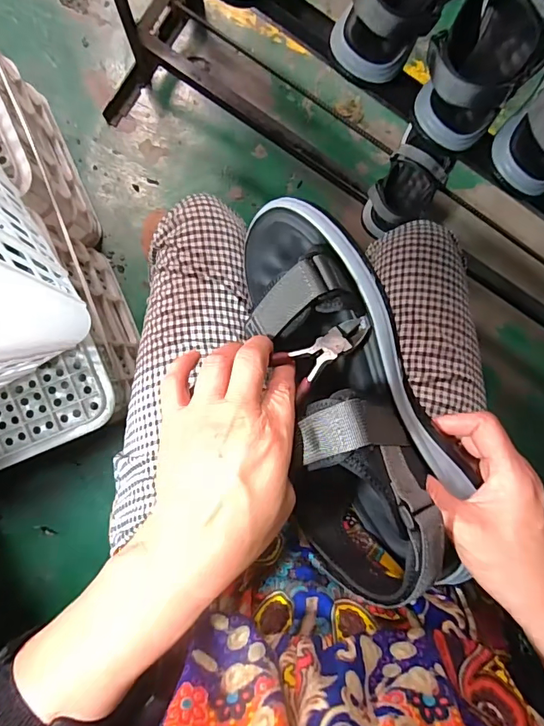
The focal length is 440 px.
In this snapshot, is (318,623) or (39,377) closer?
(318,623)

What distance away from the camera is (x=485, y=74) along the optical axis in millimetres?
516

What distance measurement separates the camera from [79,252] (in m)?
0.756

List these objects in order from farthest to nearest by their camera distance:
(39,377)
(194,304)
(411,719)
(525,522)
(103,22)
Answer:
(103,22) > (39,377) > (194,304) > (525,522) > (411,719)

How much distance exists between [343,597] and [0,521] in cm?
88.3

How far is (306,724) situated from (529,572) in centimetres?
15.0

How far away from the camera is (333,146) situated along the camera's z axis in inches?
37.47

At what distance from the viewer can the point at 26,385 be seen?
617mm

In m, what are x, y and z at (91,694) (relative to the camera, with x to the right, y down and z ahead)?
(-0.092, 0.168, 0.225)

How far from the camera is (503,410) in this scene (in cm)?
102.7

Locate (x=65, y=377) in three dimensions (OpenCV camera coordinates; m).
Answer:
(-0.298, 0.019, 0.624)

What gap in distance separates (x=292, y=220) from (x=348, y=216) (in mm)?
654

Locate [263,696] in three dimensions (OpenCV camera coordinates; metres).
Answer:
(-0.004, 0.167, 0.223)

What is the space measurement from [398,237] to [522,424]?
73.6cm

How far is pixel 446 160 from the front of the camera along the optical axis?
76.9 centimetres

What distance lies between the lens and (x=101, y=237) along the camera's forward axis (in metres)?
0.895

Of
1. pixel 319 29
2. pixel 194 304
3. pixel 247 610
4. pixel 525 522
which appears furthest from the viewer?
pixel 319 29

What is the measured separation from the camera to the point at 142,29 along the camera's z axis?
771mm

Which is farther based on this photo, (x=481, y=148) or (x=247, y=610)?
(x=481, y=148)

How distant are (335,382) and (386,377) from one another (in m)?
0.045

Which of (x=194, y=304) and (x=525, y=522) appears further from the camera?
(x=194, y=304)

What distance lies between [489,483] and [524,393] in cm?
84.0

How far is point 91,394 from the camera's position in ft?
2.054
